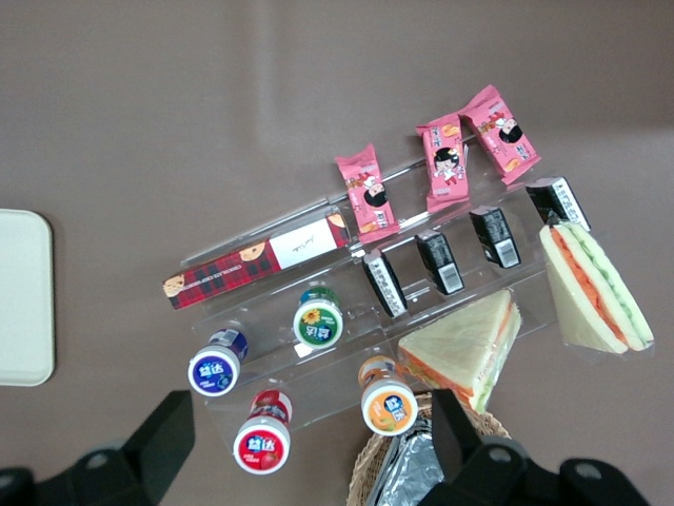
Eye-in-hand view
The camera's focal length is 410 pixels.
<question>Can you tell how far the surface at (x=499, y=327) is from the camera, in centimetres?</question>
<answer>42.8 cm.</answer>
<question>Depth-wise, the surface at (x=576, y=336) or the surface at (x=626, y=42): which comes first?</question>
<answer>The surface at (x=576, y=336).</answer>
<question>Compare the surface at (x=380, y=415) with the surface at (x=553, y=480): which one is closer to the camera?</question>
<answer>The surface at (x=553, y=480).</answer>
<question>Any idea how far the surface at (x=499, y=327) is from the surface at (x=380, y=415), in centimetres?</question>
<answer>15.5 cm.</answer>
